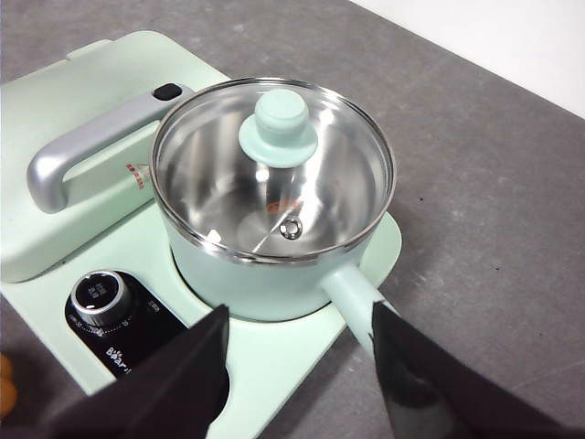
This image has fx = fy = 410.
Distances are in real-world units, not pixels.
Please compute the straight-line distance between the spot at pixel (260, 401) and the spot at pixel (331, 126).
19.6 centimeters
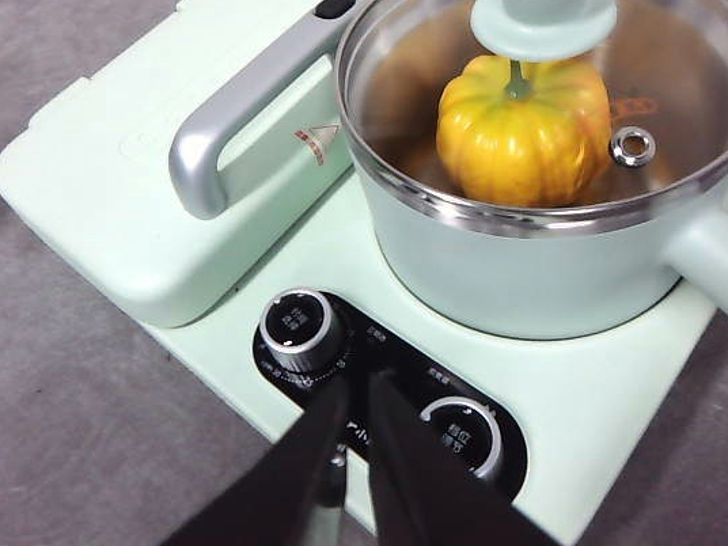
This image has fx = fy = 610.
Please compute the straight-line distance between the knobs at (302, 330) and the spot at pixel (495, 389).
8.5 centimeters
